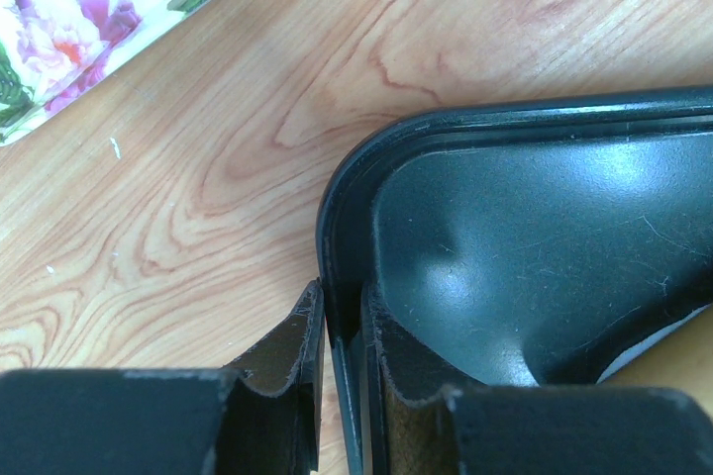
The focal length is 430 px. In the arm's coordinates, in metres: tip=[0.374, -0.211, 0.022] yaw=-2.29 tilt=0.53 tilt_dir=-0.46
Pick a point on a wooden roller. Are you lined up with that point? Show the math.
Wooden roller: pixel (702, 361)
Where the gripper would land: (345, 285)
Gap right in the image ≈ 0.119 m
Gap up in the image ≈ -0.014 m
Image right, in the arm's axes = (cos(yaw), sin(yaw)) = (cos(-2.29), sin(-2.29)) = (-0.659, -0.752)
Image up, in the arm's axes = (-sin(yaw), cos(yaw)) = (0.752, -0.659)
Move = gap right × image right + gap up × image up = 0.119 × (-0.659, -0.752) + (-0.014) × (0.752, -0.659) = (-0.089, -0.080) m
Goal = tip + move = (0.374, -0.211) + (-0.089, -0.080) = (0.285, -0.291) m
Distance to move = √((-0.089)² + (-0.080)²) = 0.120 m
Lined up (within 0.02 m)? 0.120 ≥ 0.02, so no
